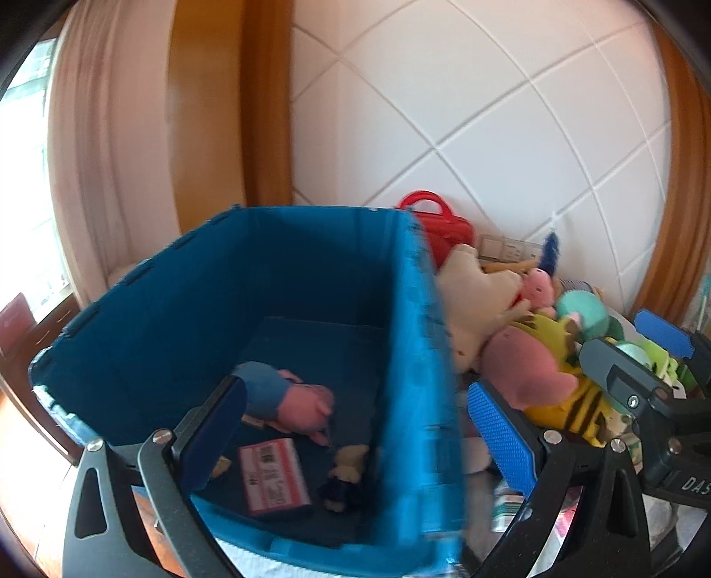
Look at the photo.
1. Quick check: how far is the surface at 490,262 from the surface at 488,88? Roughly is fine.
580 millimetres
2. Quick check: how far is the surface at 495,168 from the surface at 160,137? Roughly is fine.
1274 millimetres
3. Quick check: how far is the surface at 441,115 from the surface at 526,400? Roughly is fine.
758 millimetres
4. What's the z-distance of the surface at 441,115 from the camera? Roughly is fine.
638 millimetres
5. Is the surface at 495,168 less than 300 millimetres out from the lens? (Y/N)
N
